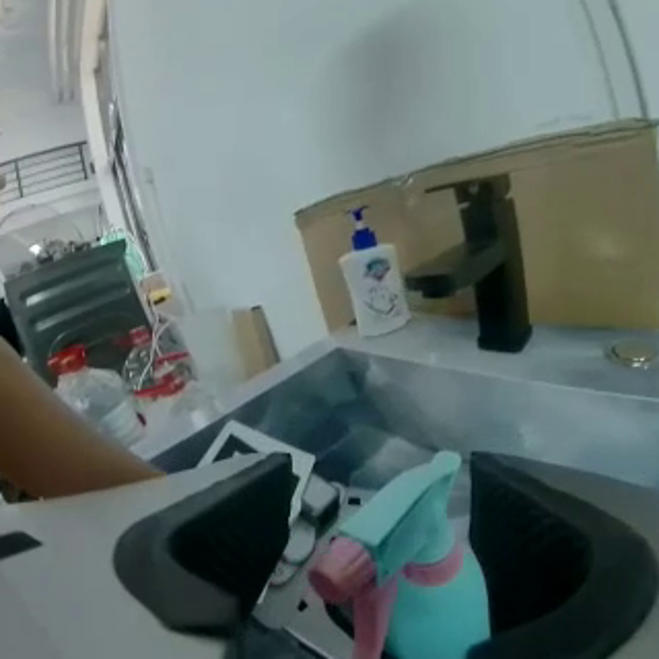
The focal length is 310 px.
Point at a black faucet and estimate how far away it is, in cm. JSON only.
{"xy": [489, 260], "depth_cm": 23.6}
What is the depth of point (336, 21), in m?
0.41
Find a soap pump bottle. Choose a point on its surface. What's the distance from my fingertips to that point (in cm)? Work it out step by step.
Where the fingertips would meet: at (354, 446), depth ≈ 10.7 cm
Soap pump bottle: at (373, 279), depth ≈ 40.1 cm
Forward = object depth − fingertip depth = 40.1 − 10.7 = 29.4 cm
Right of the fingertips ≈ 0.6 cm
Down from the fingertips ≈ -8.1 cm
Straight-line distance = √(forward² + right² + down²) = √(29.4² + 0.6² + (-8.1)²) = 30.5 cm
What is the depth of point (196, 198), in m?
1.06
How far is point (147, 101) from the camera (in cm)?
117.3
